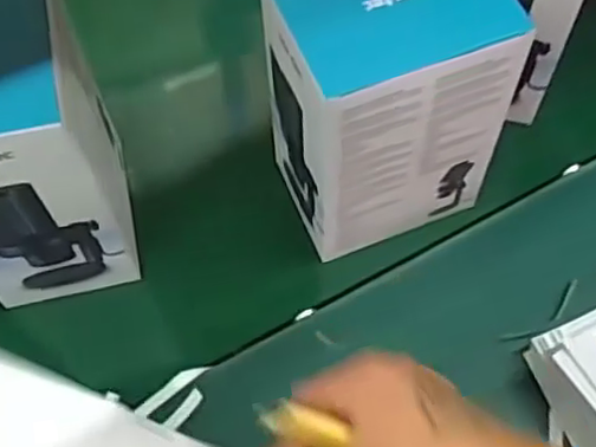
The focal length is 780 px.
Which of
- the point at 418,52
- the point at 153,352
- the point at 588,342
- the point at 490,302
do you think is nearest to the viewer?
the point at 418,52

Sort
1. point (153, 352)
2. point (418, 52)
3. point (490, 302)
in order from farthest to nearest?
point (153, 352), point (490, 302), point (418, 52)

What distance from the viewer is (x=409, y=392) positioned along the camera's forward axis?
34.2 cm

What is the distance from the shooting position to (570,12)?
600 millimetres

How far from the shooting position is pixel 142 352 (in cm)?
82.7

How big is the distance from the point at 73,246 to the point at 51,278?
46 mm

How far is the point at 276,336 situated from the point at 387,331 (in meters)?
0.096

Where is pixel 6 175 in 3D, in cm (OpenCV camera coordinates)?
(-18.4, -3.0, 50.2)

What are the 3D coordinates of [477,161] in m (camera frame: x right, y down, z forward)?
(0.144, -0.050, 0.623)

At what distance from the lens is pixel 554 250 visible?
693mm

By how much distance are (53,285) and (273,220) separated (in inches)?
10.72

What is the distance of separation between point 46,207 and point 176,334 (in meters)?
0.321

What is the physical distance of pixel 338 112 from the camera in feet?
1.605

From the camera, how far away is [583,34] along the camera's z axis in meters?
0.838

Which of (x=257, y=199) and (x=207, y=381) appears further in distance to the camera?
(x=257, y=199)

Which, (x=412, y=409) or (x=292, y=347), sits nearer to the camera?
(x=412, y=409)

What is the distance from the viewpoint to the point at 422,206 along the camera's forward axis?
652mm

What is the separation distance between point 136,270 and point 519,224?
0.340 m

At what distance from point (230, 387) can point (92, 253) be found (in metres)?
0.151

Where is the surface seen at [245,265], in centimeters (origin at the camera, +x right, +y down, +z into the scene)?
(-5.7, 4.6, 85.1)

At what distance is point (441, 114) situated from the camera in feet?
1.765

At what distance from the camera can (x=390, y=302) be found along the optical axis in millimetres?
664

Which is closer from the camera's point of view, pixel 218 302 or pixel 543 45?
pixel 543 45
